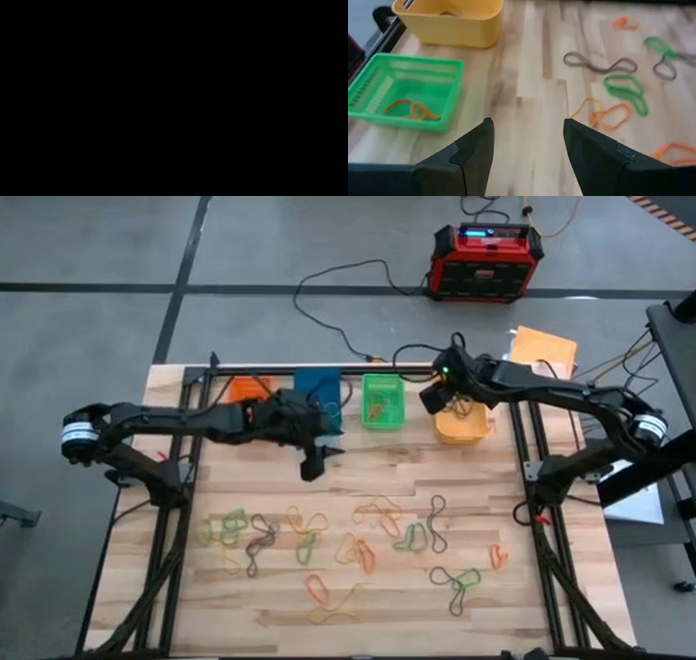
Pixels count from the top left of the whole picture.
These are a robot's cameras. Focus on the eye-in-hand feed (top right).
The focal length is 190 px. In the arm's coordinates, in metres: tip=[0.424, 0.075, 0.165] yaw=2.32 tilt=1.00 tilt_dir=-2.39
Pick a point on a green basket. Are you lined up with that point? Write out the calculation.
Green basket: at (396, 92)
Spot straight below the gripper: (521, 187)
Offset right in the picture ~ -0.213 m
Offset up in the picture ~ 0.148 m
Picture right, in the arm's axes = (cos(yaw), sin(yaw)) = (cos(2.32), sin(2.32)) = (-0.681, 0.732)
Picture up, in the arm's axes = (-sin(yaw), cos(yaw)) = (-0.732, -0.681)
Move = offset right * picture right + offset up * picture up = -0.213 * (-0.681, 0.732) + 0.148 * (-0.732, -0.681) = (0.037, -0.257) m
Target = tip + move = (0.424, 0.075) + (0.037, -0.257) = (0.461, -0.182) m
Length of the move = sqrt(0.037**2 + (-0.257)**2) = 0.260 m
Lined up (within 0.02 m)? 0.260 >= 0.02, so no
